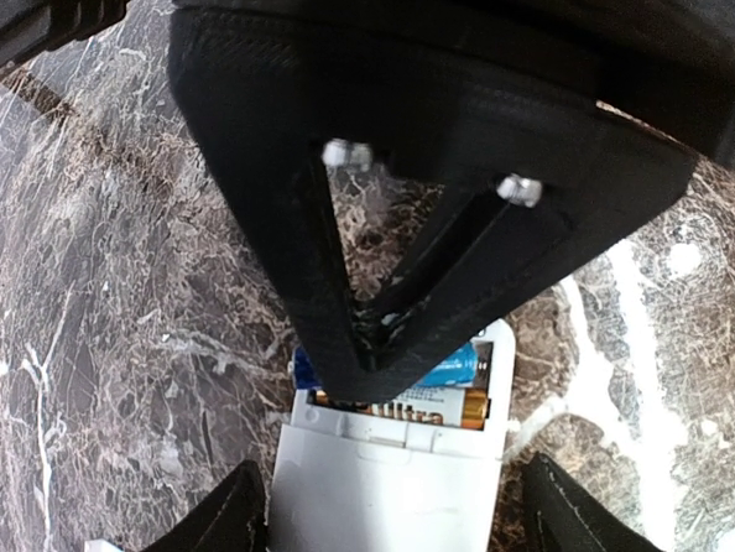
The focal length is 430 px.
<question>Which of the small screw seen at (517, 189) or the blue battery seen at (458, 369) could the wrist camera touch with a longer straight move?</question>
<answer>the blue battery</answer>
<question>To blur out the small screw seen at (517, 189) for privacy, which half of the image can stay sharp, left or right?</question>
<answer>left</answer>
